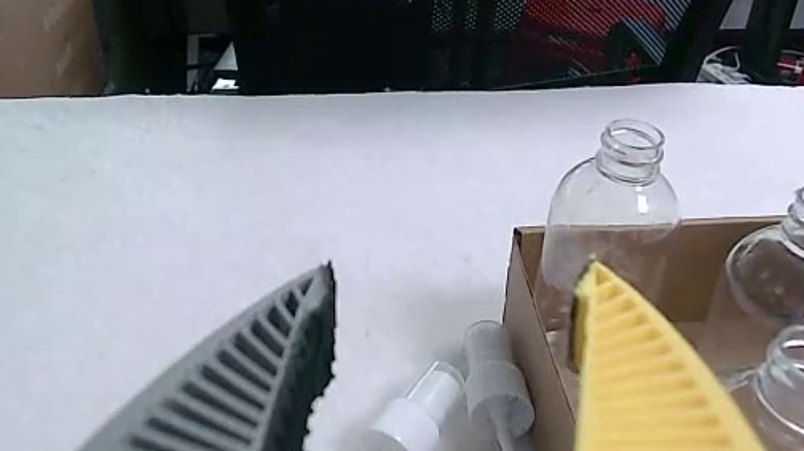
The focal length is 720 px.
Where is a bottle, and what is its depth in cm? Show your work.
Position in the image: (611, 217)
Endpoints: (549, 217), (666, 242)
Size in pixels = sqrt((666 - 549)**2 + (242 - 217)**2) = 120 px
Real size ~ 3.9 cm
Distance from the camera = focal length * real size / size in pixels = 720 * 3.9 / 120 = 23.4 cm
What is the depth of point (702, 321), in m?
0.323
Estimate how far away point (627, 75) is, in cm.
71.5
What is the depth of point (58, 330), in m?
0.319
